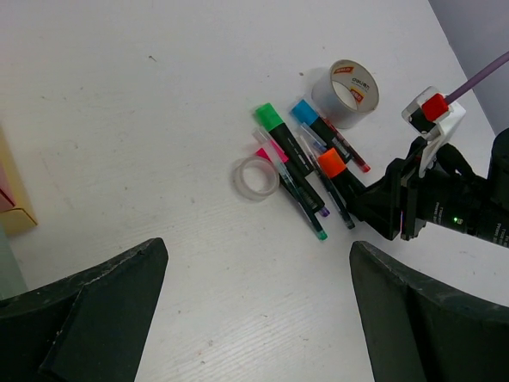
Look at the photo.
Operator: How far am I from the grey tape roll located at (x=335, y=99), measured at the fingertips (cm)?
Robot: 34.8 centimetres.
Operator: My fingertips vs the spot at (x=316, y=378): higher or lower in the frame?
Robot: Higher.
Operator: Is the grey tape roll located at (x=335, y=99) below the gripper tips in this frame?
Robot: No.
